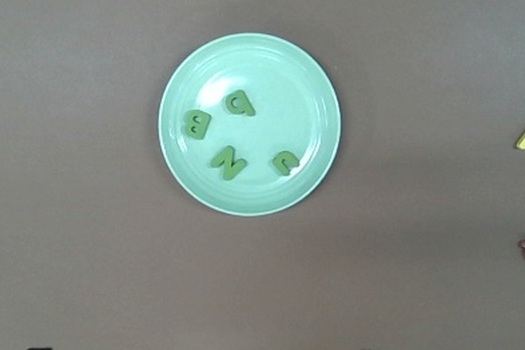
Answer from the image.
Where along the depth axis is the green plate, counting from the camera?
23.1 inches

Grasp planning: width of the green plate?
7.8 inches

